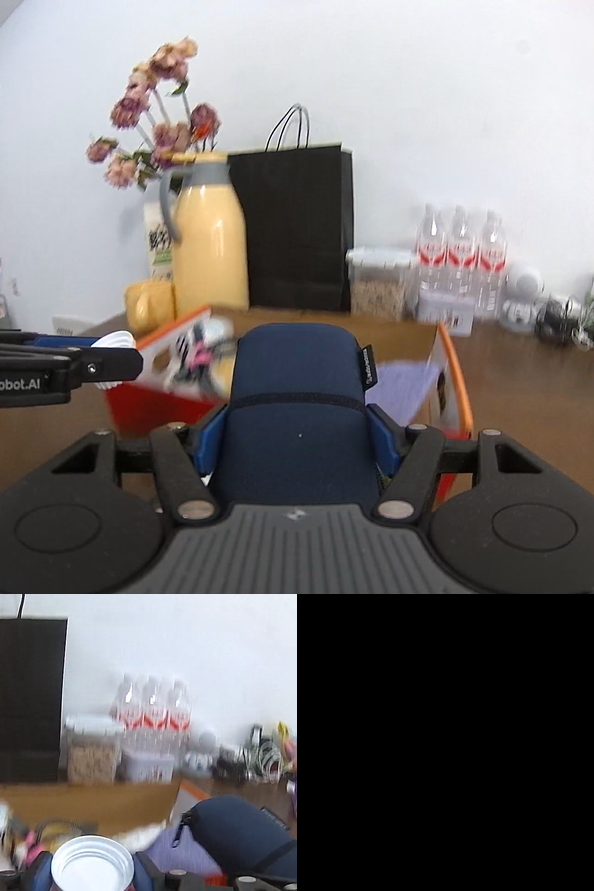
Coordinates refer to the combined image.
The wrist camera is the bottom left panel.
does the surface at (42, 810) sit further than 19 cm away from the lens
yes

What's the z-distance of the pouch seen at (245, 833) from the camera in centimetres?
20.5 cm

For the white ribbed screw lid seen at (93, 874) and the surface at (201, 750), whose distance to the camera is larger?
the surface at (201, 750)

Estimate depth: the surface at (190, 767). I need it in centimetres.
82.1 cm

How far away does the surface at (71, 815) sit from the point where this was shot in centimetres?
44.1 cm

